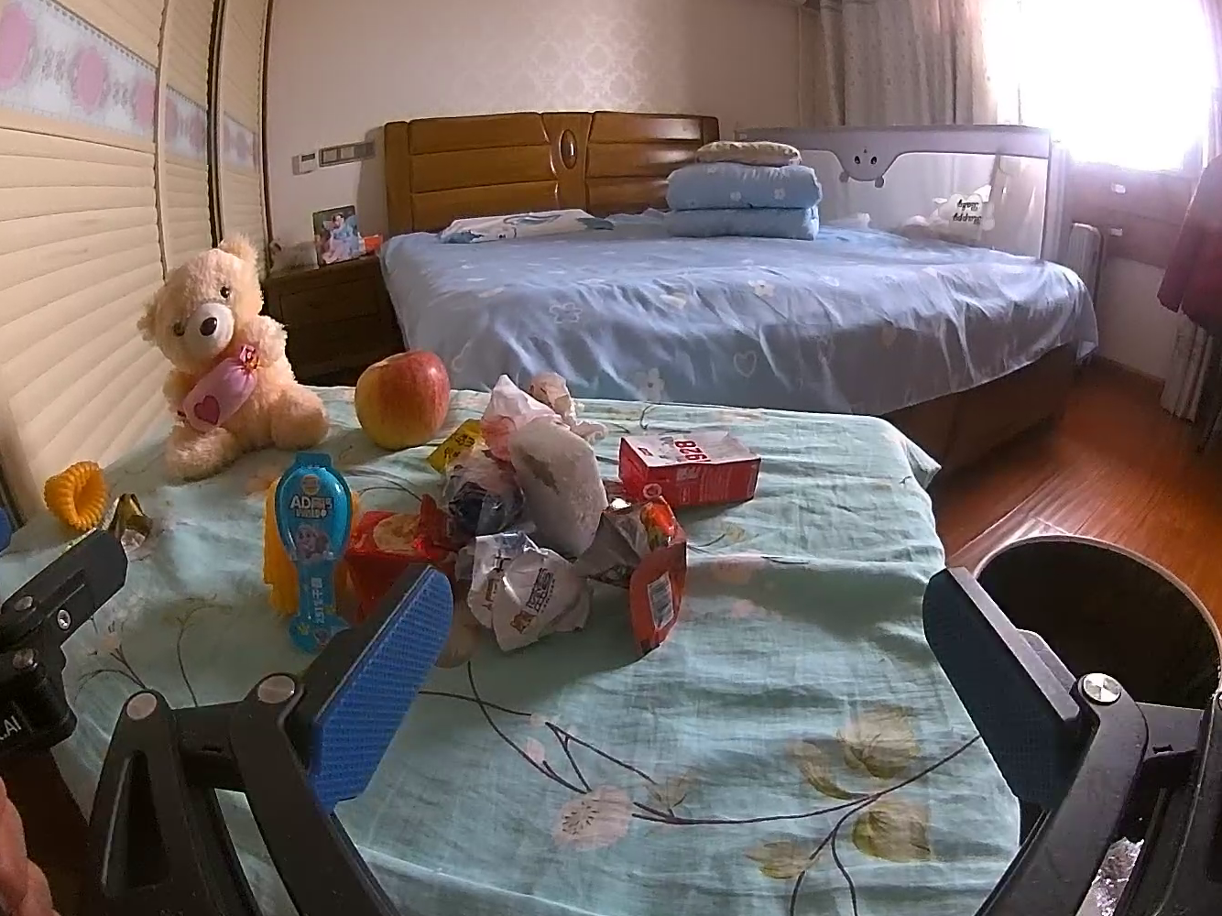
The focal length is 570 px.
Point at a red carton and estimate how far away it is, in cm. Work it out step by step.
Pixel: (692, 468)
Endpoints: (618, 471), (759, 469)
Span in pixels = √((759 − 618)² + (471 − 469)²) = 141 px
Physical span ≈ 8.8 cm
Depth = focal length × physical span ÷ span in pixels = 570 × 8.8 ÷ 141 = 35.6 cm
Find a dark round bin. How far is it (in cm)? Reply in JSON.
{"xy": [1104, 637], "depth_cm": 30.2}
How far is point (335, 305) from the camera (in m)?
1.725
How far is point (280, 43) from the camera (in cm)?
149.9
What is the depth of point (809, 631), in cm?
24.8
